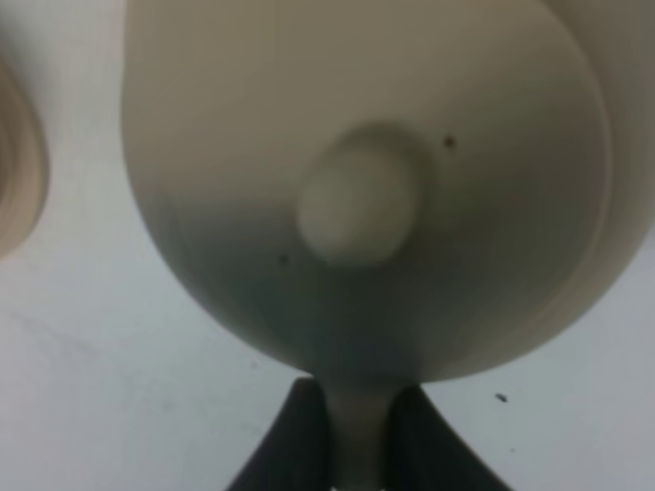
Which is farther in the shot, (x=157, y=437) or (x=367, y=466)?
(x=157, y=437)

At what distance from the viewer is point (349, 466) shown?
106 mm

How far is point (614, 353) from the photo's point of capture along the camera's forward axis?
0.164 meters

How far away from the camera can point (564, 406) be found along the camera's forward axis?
6.82 inches

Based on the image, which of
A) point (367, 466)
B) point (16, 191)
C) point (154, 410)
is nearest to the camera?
point (367, 466)

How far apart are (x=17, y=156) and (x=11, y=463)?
117 mm

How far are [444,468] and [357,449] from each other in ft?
0.082

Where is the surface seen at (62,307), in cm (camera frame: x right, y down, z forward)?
(-7.8, 1.8, 18.6)

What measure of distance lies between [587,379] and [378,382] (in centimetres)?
8.5

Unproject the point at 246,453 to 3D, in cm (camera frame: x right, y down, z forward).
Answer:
(-2.5, 6.5, 19.8)

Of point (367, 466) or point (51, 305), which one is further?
point (51, 305)

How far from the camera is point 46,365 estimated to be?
0.644 ft

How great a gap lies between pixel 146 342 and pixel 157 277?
2.3 centimetres

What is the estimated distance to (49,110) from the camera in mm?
160

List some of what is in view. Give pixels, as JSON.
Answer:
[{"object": "knobbed lid", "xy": [358, 208]}, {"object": "squat round beige-tan ceramic teapot", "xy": [358, 151]}]

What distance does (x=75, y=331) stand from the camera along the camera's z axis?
7.44 inches

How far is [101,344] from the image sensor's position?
0.622 feet

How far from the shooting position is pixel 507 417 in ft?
0.583
